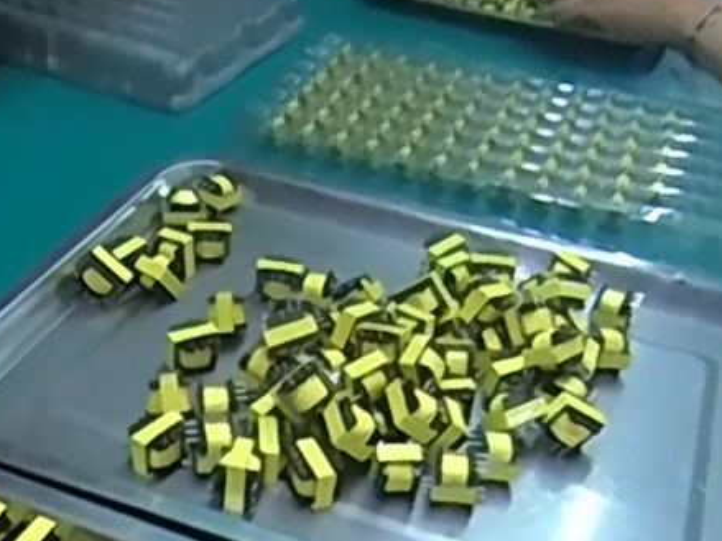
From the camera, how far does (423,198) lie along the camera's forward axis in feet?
2.276

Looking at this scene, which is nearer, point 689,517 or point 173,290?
point 689,517

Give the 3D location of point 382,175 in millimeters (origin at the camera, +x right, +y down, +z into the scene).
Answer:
(13, -62, 696)

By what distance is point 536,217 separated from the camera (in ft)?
2.189

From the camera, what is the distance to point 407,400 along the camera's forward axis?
0.453m

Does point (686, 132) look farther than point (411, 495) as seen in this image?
Yes

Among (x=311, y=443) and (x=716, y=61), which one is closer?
(x=311, y=443)

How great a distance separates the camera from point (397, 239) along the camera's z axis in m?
0.615

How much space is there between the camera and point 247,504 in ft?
1.414

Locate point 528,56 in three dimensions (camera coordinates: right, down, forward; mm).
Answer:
(131, -167, 857)

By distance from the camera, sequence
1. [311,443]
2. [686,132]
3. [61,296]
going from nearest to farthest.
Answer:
1. [311,443]
2. [61,296]
3. [686,132]

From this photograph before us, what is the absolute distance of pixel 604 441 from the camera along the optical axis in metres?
0.494

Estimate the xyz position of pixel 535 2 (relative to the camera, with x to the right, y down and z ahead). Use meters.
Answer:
(0.152, -0.234, 0.958)

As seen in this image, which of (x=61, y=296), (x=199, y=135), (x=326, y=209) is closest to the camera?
(x=61, y=296)

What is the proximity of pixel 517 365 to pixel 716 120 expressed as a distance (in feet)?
1.245

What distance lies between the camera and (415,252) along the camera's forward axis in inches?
23.83

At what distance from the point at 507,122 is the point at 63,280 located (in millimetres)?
355

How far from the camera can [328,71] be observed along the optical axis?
2.624 ft

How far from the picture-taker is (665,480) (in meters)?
0.484

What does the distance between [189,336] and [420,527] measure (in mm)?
145

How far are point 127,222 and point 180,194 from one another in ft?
0.117

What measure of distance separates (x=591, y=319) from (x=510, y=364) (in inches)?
3.28

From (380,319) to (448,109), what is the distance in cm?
31.0
